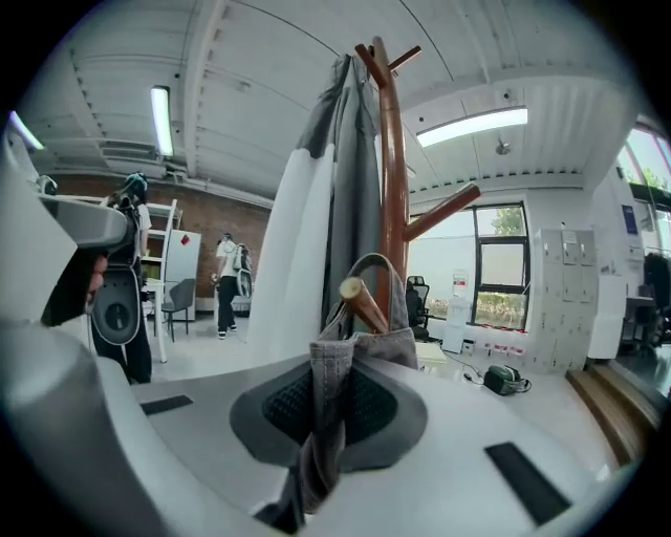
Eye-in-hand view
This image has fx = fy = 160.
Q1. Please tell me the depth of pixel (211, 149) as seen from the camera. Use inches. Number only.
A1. 74.9

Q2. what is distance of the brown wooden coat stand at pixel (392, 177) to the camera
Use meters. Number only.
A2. 0.167

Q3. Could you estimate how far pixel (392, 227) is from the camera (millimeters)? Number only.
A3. 164

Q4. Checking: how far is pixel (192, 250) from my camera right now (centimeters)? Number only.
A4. 230.6

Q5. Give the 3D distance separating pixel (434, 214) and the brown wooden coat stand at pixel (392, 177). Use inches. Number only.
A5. 2.7

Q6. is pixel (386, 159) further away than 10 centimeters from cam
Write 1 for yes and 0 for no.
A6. 1

